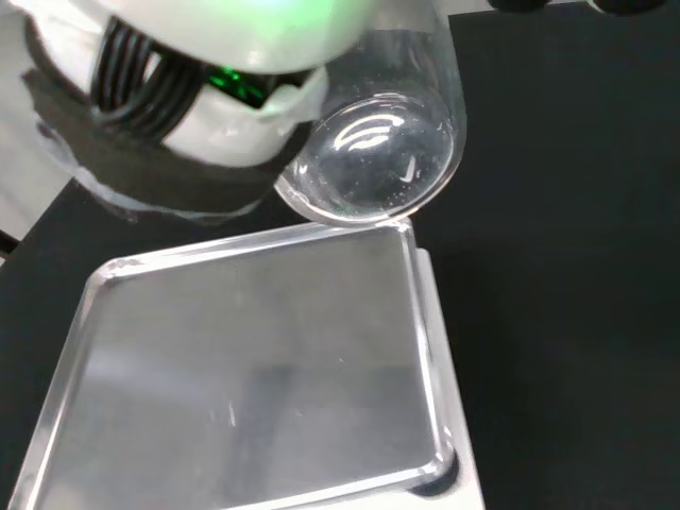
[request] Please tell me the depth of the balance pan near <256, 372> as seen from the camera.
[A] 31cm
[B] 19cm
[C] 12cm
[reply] [A] 31cm
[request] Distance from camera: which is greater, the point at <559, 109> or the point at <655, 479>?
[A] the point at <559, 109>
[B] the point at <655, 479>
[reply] [A] the point at <559, 109>
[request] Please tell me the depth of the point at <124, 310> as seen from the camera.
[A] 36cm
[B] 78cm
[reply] [A] 36cm
